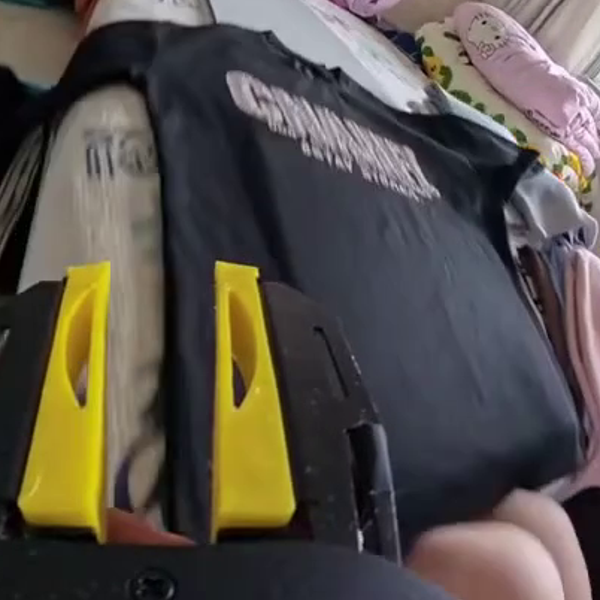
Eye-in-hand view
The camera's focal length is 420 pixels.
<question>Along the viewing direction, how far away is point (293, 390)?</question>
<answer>86 mm</answer>
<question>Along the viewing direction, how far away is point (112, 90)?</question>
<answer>362 mm</answer>
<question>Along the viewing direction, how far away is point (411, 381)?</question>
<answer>335 mm</answer>
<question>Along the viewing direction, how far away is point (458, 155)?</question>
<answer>786 mm</answer>
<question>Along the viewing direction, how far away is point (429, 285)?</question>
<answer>441 mm</answer>
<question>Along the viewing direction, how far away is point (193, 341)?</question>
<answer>231 mm</answer>
